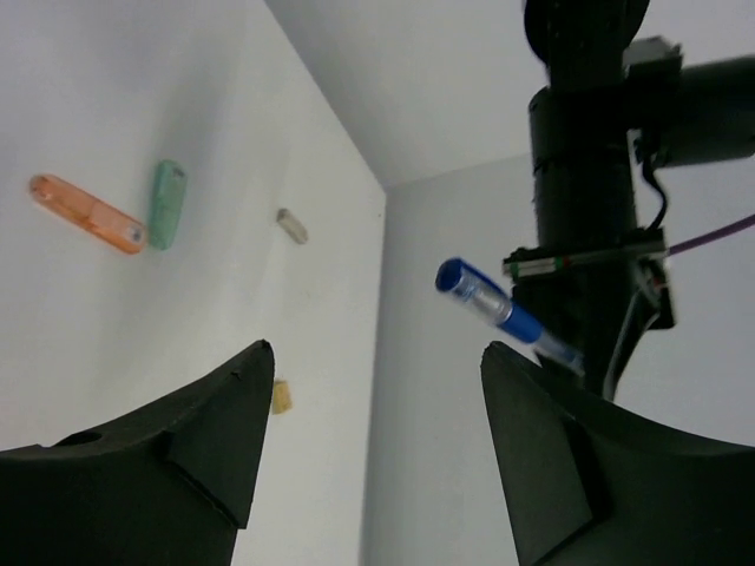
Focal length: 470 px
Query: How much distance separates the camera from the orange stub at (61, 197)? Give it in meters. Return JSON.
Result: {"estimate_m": 0.32}
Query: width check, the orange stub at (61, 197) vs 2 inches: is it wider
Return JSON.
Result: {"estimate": false}
